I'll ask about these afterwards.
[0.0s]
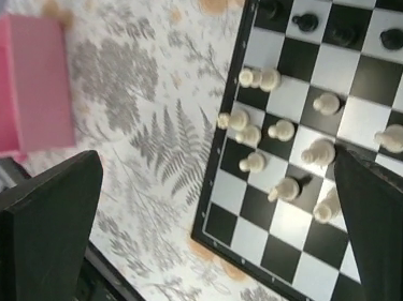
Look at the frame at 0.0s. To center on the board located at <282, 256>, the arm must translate right.
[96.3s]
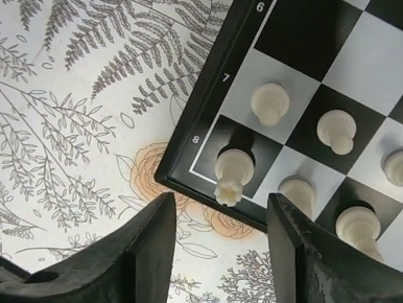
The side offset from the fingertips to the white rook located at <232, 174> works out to 0.6cm right.
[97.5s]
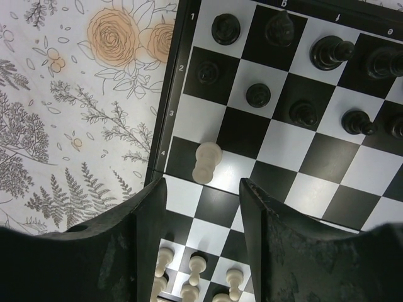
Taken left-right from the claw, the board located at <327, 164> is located 8.9cm right.
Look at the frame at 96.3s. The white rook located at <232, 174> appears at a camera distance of 17.7cm.
